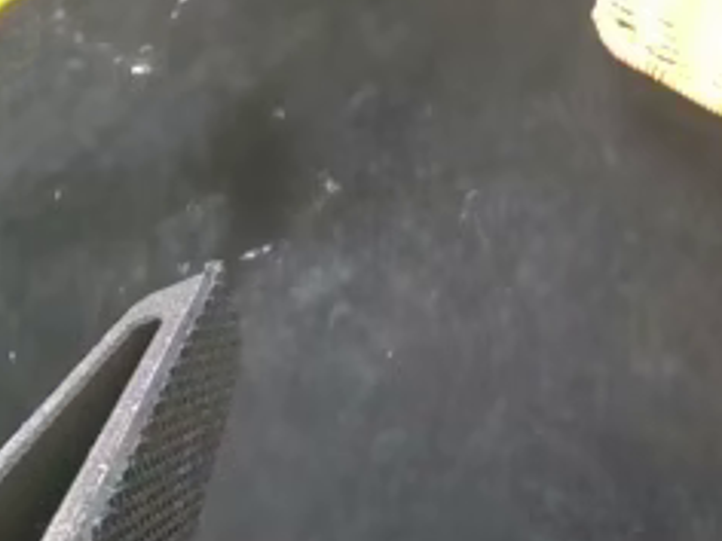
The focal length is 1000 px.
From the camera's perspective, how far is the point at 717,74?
0.326m

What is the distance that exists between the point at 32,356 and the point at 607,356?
199mm

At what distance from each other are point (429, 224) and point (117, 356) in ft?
0.784

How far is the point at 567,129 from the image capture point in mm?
353

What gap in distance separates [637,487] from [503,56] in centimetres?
17.1

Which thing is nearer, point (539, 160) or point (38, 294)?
point (539, 160)

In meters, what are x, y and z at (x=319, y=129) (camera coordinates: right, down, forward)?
(-0.014, -0.051, 0.380)

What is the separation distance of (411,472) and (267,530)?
0.048 m

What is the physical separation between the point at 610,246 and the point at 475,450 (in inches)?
3.27

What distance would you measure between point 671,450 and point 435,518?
75mm

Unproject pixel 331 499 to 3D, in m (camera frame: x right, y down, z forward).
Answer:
(-0.008, 0.072, 0.311)

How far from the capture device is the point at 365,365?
0.330 meters

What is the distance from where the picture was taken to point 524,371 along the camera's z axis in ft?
1.030

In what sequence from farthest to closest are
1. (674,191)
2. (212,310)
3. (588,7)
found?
(588,7) → (674,191) → (212,310)

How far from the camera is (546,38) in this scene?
1.225 feet

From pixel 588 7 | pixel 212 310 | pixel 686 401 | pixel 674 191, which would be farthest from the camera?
pixel 588 7

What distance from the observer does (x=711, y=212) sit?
0.323 meters

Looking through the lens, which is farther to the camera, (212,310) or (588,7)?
(588,7)

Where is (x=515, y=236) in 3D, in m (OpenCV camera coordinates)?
(0.053, -0.011, 0.338)

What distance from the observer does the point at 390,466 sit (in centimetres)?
31.1

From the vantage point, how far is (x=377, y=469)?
1.023 ft

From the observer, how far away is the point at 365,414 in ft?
1.056

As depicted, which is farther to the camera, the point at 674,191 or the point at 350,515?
the point at 674,191
